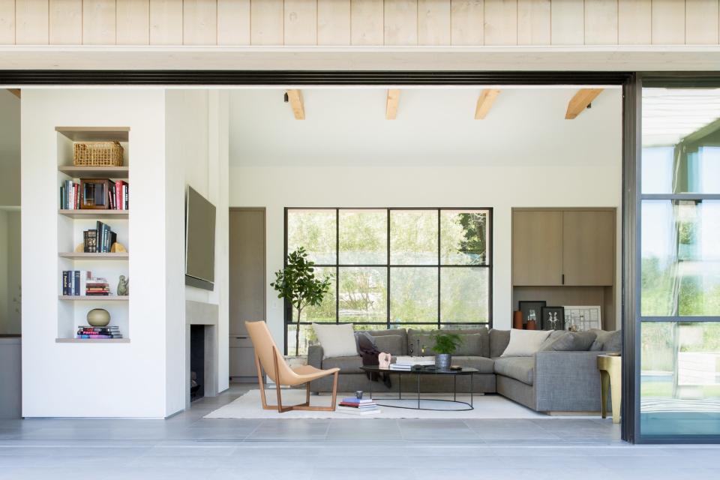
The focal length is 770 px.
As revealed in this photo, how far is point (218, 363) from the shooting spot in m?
8.50

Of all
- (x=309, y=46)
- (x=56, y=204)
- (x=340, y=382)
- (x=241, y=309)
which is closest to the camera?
(x=309, y=46)

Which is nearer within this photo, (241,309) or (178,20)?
(178,20)

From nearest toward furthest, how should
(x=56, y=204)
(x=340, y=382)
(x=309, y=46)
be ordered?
(x=309, y=46), (x=56, y=204), (x=340, y=382)

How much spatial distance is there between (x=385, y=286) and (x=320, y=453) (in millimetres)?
5934

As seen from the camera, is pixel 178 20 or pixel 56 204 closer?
pixel 178 20

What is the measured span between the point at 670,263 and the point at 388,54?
2342 mm

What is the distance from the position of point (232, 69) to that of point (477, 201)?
6294mm

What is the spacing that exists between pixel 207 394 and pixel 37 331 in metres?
2.35

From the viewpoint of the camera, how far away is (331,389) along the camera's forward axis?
27.9 feet

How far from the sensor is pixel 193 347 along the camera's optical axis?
8.30m

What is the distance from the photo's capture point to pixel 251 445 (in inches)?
205

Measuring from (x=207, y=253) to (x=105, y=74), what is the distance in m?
3.28

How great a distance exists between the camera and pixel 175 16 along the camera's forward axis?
456cm

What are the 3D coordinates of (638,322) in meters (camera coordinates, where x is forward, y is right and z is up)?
(5.11, 1.84, -0.55)

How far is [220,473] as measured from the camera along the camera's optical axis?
4.29 meters

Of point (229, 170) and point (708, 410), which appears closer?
point (708, 410)

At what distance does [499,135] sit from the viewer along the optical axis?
10.1 m

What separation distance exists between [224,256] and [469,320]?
370 cm

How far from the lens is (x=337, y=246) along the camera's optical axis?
10773mm

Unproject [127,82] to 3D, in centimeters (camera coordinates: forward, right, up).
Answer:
(510, -153, 104)

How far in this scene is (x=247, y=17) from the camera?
4559 millimetres

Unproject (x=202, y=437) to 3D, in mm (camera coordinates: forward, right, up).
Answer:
(5469, -1118, -1400)
